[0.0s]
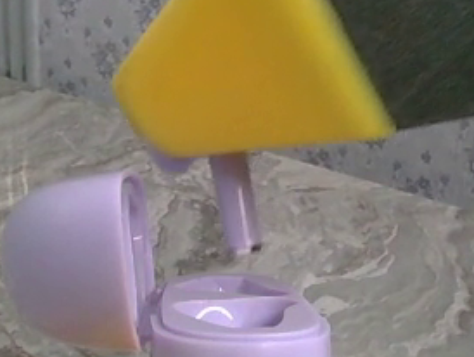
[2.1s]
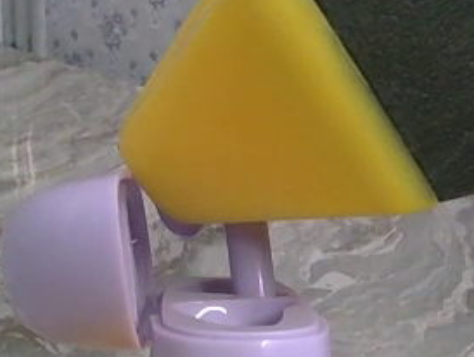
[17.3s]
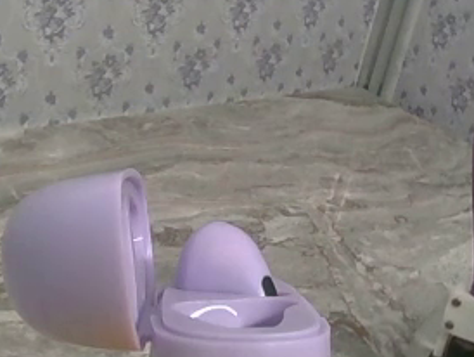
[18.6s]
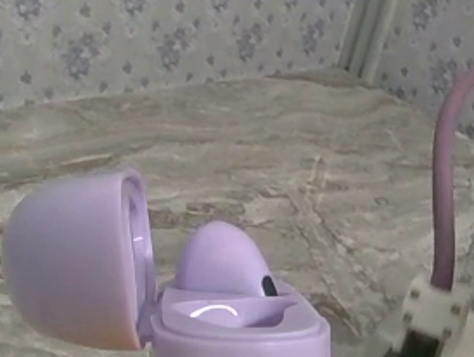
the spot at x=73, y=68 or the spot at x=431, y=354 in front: the spot at x=431, y=354
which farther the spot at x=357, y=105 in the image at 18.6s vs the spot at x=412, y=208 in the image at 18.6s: the spot at x=357, y=105 in the image at 18.6s
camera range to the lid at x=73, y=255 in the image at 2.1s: 7 cm
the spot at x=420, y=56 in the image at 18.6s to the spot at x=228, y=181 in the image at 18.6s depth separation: 31 cm
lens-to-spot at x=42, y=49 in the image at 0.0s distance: 89 cm
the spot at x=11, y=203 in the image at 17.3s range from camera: 53 cm
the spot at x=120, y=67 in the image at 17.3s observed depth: 71 cm
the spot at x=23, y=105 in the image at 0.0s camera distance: 77 cm
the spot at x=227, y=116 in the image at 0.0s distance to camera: 10 cm
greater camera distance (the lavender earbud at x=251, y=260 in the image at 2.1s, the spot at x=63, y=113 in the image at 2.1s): the spot at x=63, y=113 in the image at 2.1s
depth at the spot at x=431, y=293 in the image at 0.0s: 53 cm
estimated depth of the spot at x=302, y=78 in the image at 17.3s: 90 cm
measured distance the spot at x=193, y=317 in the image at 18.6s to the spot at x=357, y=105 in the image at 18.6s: 76 cm
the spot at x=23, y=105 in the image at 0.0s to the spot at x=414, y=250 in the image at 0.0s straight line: 46 cm
